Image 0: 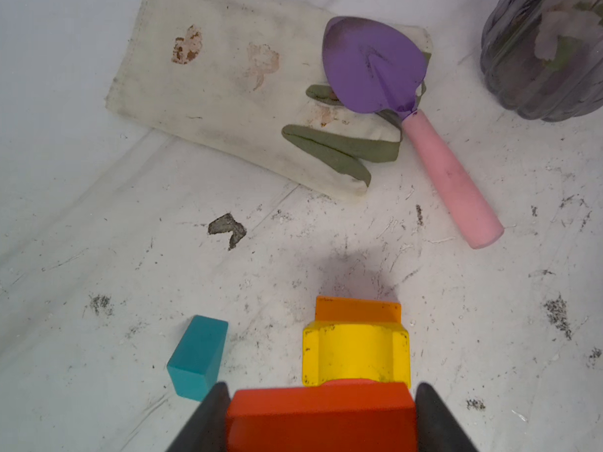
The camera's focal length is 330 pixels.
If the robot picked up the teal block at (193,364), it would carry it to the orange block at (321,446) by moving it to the right in the frame.
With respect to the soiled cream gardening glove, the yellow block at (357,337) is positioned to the right in the frame.
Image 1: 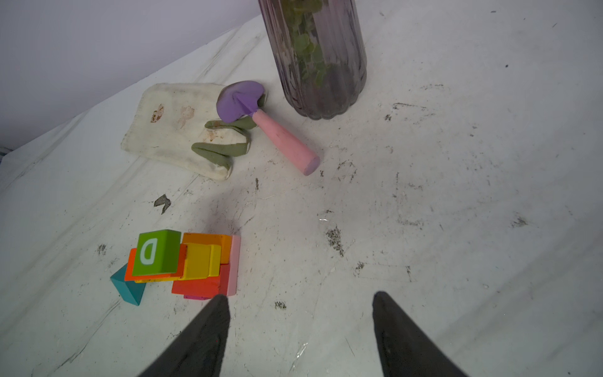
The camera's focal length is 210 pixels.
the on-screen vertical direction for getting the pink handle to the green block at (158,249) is down
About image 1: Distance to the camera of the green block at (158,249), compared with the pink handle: closer.
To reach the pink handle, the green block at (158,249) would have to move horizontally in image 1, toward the right.
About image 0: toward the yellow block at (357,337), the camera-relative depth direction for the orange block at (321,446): farther
